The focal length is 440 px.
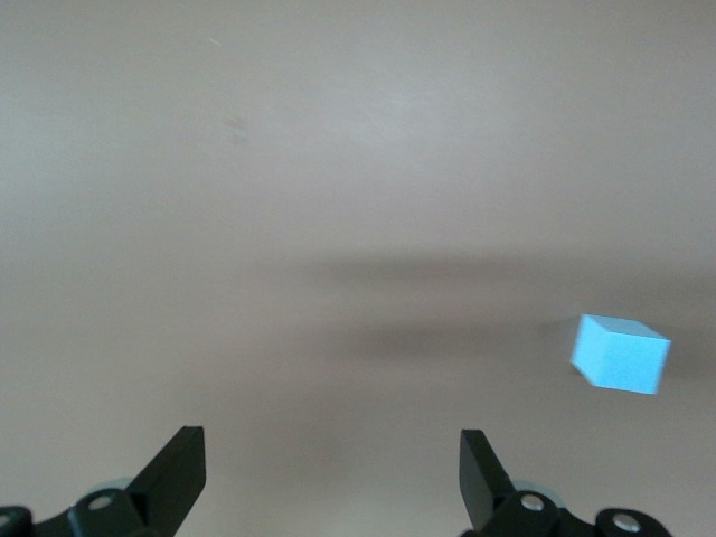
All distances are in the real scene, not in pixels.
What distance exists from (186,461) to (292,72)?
413 mm

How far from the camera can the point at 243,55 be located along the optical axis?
449 mm

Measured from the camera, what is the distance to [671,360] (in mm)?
482

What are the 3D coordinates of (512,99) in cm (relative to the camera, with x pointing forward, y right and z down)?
(43.5, 15.3, -17.6)

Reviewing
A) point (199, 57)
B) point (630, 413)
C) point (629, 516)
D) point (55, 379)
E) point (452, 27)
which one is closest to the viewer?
point (629, 516)

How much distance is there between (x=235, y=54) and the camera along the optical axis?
0.450 metres

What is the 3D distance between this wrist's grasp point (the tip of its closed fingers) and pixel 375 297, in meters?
0.335

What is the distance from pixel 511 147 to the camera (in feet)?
1.460

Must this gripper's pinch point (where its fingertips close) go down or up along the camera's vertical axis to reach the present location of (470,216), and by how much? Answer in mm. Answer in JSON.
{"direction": "up", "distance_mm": 123}

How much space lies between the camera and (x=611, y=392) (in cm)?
49.6

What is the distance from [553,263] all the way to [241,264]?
1.145 feet

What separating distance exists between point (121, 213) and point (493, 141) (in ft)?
1.394

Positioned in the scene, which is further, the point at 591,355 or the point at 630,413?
the point at 630,413

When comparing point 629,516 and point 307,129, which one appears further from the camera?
point 307,129

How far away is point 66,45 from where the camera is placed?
464mm

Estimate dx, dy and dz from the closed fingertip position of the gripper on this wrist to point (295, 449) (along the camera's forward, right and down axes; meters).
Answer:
(0.387, -0.073, 0.162)

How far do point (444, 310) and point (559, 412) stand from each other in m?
0.185

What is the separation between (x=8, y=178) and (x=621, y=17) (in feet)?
2.236

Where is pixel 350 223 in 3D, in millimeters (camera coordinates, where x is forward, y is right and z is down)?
(479, -12, -55)

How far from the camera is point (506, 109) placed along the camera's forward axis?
1.435 feet

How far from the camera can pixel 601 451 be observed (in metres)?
0.513

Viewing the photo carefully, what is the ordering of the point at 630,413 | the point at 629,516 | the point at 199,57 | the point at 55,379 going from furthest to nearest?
the point at 55,379, the point at 630,413, the point at 199,57, the point at 629,516

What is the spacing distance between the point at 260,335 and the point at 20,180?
0.333 m

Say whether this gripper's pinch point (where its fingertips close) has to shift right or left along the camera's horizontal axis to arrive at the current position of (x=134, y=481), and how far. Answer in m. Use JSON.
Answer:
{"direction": "left", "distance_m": 0.051}

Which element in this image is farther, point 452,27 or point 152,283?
point 152,283

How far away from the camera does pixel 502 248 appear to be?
0.470 metres

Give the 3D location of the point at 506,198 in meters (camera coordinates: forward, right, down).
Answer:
(0.458, 0.153, -0.079)
